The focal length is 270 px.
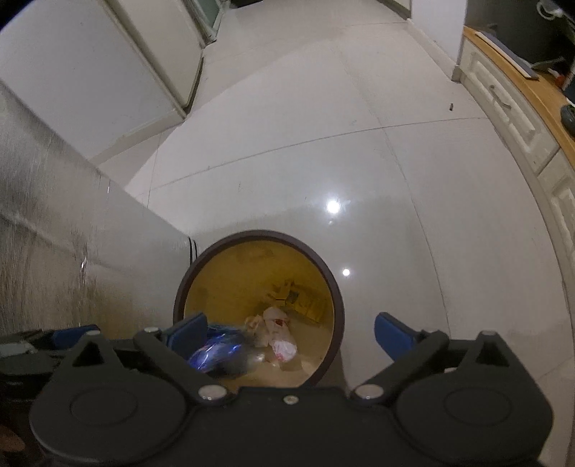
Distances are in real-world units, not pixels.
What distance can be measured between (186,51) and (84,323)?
1.17m

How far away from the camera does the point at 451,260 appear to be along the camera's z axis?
0.54 metres

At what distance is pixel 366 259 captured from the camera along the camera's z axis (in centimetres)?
59.1

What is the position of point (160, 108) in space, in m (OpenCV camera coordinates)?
(-0.505, -0.531, 0.816)

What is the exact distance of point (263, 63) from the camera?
93.6 centimetres

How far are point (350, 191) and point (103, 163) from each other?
111.0cm

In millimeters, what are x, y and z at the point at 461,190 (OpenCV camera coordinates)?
(439, -154, 590)

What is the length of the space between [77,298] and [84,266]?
1.98 inches

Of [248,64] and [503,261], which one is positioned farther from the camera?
[248,64]

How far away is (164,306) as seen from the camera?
496 millimetres

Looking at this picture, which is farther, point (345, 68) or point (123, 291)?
point (345, 68)

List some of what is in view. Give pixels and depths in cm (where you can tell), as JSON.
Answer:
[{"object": "dim yellowish box", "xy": [309, 305], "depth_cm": 55.3}, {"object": "bin", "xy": [258, 234], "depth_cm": 37.9}, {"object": "thin dark cable", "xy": [191, 254]}, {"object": "can", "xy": [219, 350]}]

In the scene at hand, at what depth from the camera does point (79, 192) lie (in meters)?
0.31

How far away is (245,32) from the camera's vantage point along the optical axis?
1.11 m

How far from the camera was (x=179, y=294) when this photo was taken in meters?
0.37

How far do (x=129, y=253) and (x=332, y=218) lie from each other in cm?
45.6

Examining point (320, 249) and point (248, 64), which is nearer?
point (320, 249)

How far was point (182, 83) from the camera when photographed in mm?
845
